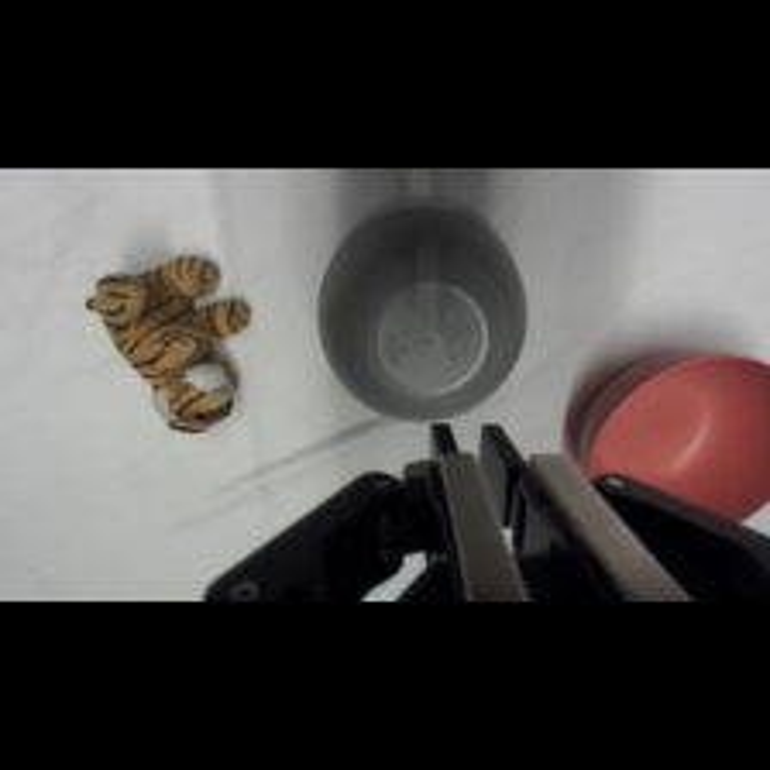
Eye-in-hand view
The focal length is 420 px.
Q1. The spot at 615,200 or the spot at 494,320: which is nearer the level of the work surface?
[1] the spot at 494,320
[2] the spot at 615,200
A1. [2] the spot at 615,200

